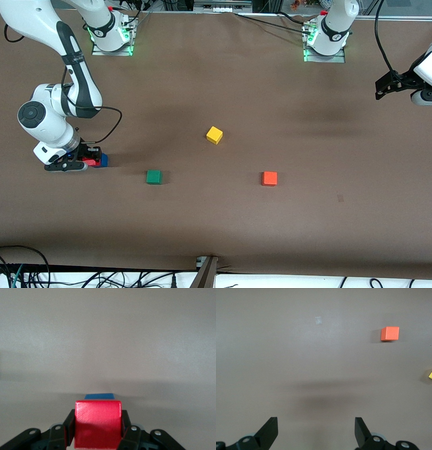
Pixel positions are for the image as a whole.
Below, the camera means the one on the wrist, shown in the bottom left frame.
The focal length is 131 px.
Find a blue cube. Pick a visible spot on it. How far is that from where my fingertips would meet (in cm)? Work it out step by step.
Where the fingertips would meet: pixel (100, 417), depth ≈ 16.4 cm
Blue cube: pixel (98, 396), depth ≈ 23.0 cm
Forward = object depth - fingertip depth = 23.0 - 16.4 = 6.6 cm
Right of the fingertips ≈ -0.7 cm
Down from the fingertips ≈ -1.3 cm
Total distance = √(forward² + right² + down²) = √(6.6² + (-0.7)² + (-1.3)²) = 6.8 cm
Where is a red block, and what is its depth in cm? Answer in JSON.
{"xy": [98, 423], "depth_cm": 14.0}
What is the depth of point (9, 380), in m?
0.23
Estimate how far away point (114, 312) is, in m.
0.23
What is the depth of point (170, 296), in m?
0.24
